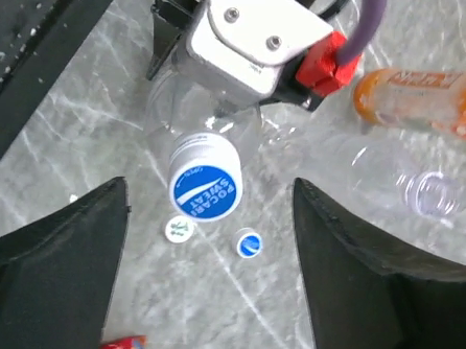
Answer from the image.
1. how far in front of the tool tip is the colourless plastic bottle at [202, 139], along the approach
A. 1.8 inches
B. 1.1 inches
B.
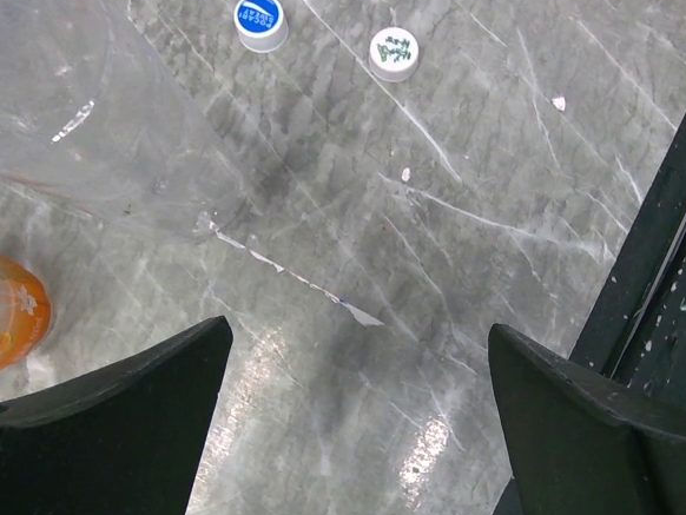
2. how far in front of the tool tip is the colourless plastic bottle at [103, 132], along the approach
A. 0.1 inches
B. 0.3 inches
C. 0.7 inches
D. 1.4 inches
D.
